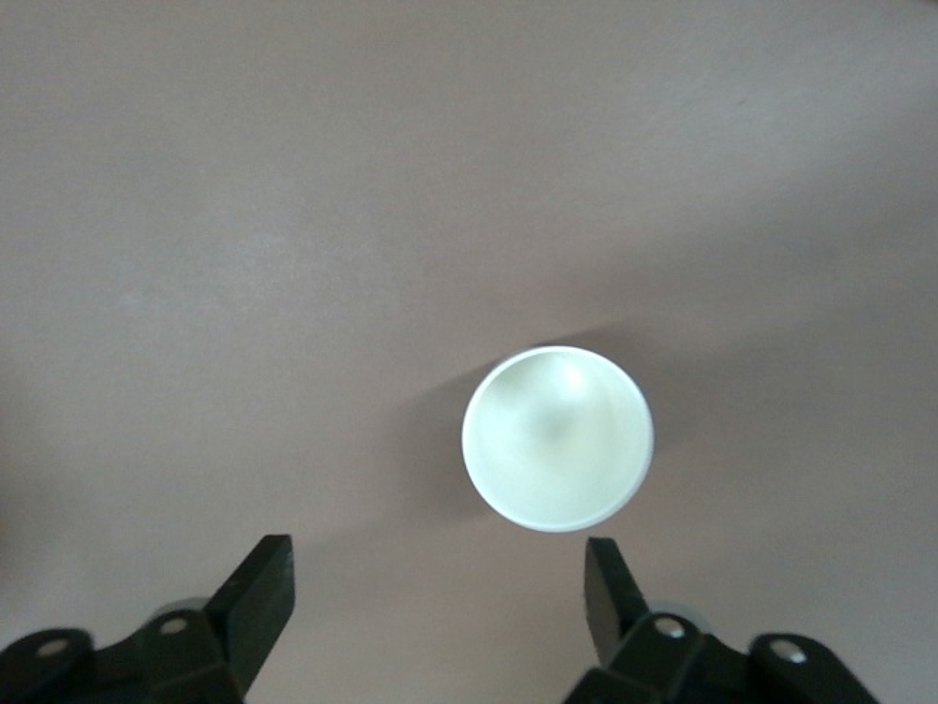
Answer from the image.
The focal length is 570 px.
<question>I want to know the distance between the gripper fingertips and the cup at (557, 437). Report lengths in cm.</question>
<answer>16.2 cm.</answer>
